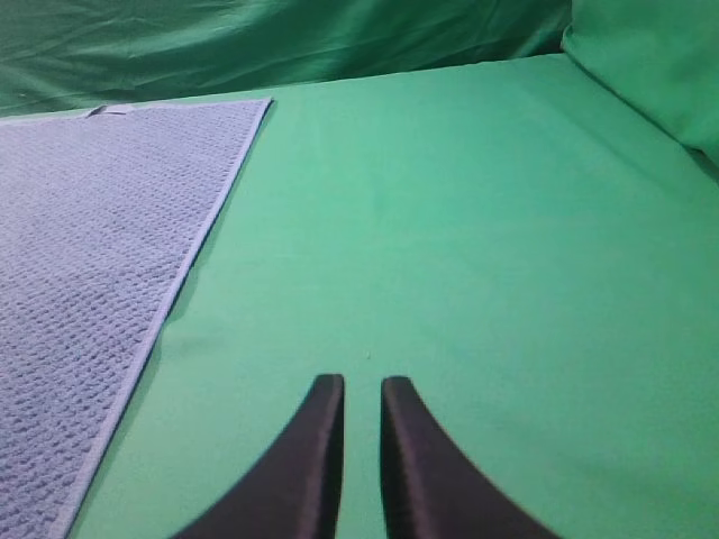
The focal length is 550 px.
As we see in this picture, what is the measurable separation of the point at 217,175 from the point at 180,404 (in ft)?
0.868

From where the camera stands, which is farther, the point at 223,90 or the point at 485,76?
the point at 223,90

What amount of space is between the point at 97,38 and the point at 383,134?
423 mm

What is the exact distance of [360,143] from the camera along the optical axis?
52.9 cm

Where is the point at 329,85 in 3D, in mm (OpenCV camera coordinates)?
(-36, -204, 667)

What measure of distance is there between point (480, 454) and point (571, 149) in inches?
11.92

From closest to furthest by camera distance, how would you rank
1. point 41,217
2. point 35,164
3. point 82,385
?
point 82,385 < point 41,217 < point 35,164

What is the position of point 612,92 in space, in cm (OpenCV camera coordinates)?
(24.7, -15.9, 54.5)

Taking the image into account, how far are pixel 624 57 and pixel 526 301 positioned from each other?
330 mm

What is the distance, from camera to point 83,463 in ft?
0.905

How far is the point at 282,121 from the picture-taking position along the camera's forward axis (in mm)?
595

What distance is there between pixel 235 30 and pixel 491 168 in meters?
0.408

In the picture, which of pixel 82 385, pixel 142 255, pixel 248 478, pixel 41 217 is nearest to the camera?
pixel 248 478

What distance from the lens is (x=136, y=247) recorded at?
0.428 metres

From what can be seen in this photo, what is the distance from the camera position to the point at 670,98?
1.514 feet

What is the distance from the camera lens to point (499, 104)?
555 millimetres

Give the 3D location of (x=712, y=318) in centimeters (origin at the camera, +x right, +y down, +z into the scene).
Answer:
(18.9, 3.4, 29.9)

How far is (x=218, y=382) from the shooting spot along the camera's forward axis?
30.9cm

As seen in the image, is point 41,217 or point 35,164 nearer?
point 41,217

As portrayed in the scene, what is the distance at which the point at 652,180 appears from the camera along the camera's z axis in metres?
0.412

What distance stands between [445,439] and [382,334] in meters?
0.231

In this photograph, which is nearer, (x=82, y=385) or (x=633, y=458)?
(x=633, y=458)

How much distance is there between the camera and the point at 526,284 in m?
0.339
